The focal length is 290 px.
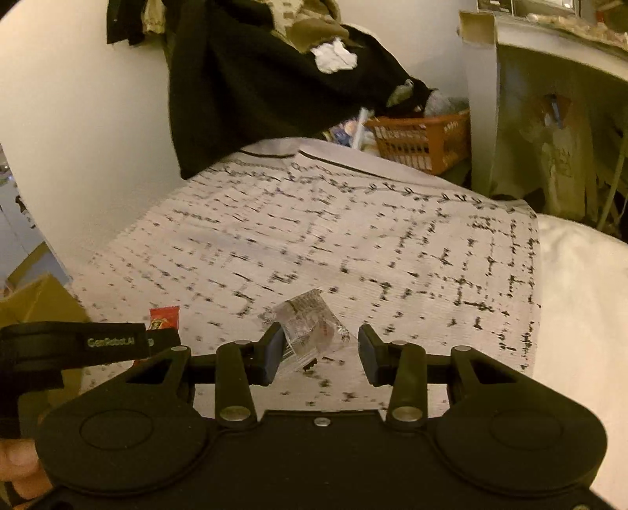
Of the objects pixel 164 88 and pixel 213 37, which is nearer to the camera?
pixel 213 37

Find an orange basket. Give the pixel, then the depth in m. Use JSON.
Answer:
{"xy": [424, 141], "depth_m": 0.361}

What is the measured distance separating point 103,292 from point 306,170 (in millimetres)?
355

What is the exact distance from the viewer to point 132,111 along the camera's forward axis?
105.9 centimetres

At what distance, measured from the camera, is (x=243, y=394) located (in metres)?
0.063

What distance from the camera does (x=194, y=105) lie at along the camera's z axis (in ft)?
1.439

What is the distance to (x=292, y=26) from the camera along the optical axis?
0.413 metres

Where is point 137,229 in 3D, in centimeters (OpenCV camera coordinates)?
(-30.9, -4.8, 41.8)

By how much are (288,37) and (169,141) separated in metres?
1.164

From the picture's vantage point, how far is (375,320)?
0.225 m

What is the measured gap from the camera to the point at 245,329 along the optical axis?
0.807 feet

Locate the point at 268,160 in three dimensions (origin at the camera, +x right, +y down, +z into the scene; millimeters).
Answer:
(-94, -170, 485)

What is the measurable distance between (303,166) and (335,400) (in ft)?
1.151

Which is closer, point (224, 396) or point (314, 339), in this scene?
point (224, 396)

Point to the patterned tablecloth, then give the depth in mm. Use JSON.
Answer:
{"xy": [353, 243], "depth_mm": 299}

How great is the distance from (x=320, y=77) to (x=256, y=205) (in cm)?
28.7

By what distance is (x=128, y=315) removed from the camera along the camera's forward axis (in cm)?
28.8

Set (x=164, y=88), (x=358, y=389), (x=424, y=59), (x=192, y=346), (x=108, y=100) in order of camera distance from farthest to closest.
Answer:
(x=164, y=88), (x=108, y=100), (x=424, y=59), (x=192, y=346), (x=358, y=389)

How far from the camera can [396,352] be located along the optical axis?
0.093 metres

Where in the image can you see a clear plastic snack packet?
(308, 334)
